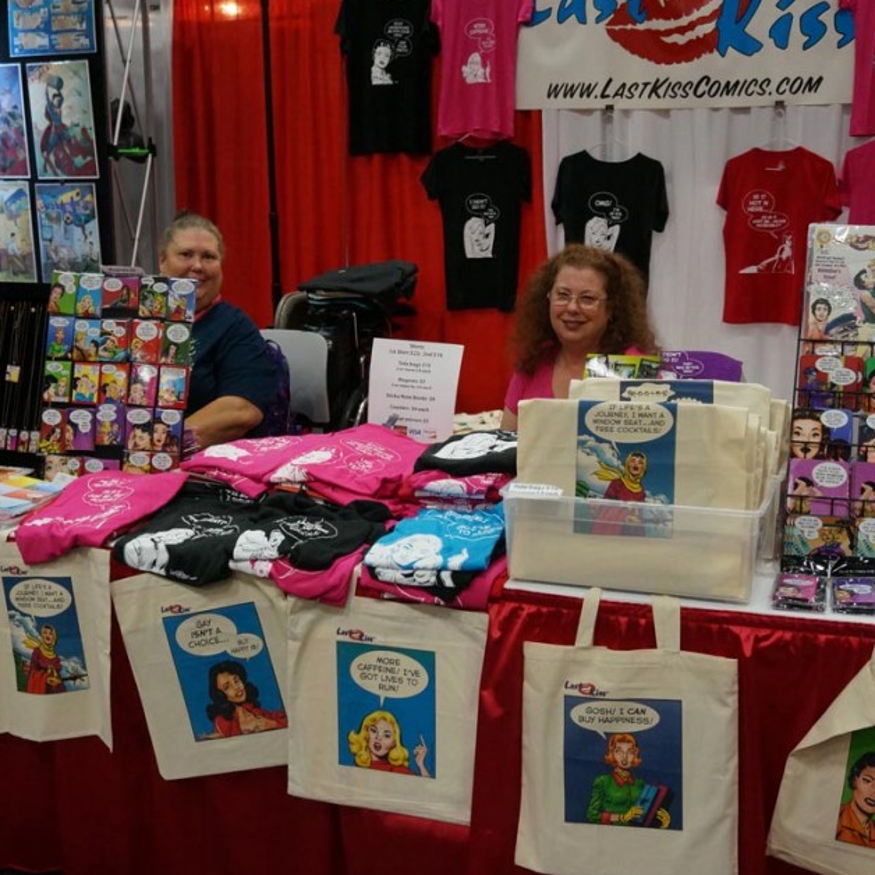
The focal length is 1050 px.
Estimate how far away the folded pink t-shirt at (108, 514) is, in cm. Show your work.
Endpoints: (32, 564), (176, 471)
Actual span ≈ 34.2 cm
Span in the image = √((176 − 32)² + (564 − 471)²) = 171 px
Distance = focal length × actual span ÷ span in the image = 1050 × 34.2 ÷ 171 = 210.0 cm
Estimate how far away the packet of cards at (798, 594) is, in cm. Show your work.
Endpoints: (772, 593), (826, 593)
Actual span ≈ 8.5 cm
Span in the image = 826 − 772 = 54 px
Distance = focal length × actual span ÷ span in the image = 1050 × 8.5 ÷ 54 = 165.3 cm
